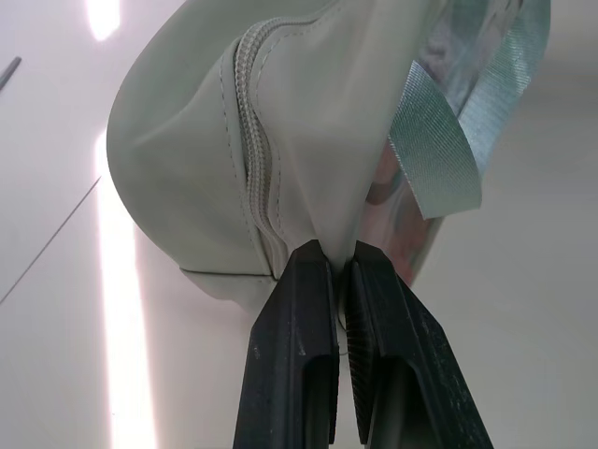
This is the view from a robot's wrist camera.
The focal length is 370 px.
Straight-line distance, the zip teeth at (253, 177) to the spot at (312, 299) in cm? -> 4.4 cm
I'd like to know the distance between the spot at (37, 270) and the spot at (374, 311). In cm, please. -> 27.6 cm
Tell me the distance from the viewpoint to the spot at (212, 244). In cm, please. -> 12.8 cm
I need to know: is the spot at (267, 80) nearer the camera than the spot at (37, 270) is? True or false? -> True
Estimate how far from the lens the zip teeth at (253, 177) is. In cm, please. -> 10.1 cm
